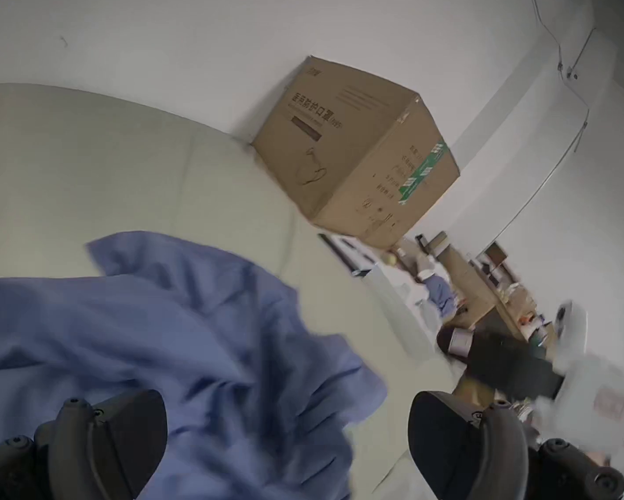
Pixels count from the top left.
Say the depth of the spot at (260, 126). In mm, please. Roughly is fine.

1044 millimetres

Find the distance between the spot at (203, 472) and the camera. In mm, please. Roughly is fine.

133 millimetres

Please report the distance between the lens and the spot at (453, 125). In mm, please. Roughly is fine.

1612 millimetres

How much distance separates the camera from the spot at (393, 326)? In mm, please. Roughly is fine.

582 millimetres

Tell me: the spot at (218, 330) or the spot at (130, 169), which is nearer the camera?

the spot at (218, 330)

